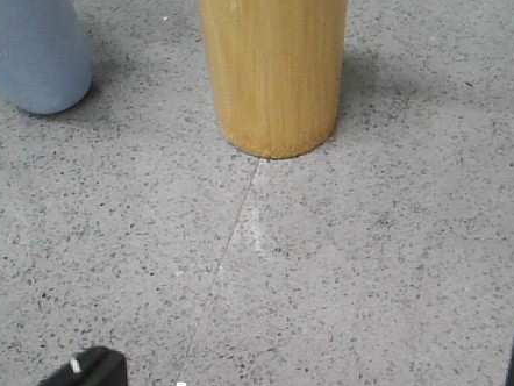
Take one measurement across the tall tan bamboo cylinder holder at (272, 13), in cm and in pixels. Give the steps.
True size: about 7.6 cm
Edge pixels: (207, 59), (342, 59)
Size in the image = 342 - 207 = 135 px
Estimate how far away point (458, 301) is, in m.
0.305
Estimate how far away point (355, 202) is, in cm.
34.2
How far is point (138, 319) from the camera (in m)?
0.300
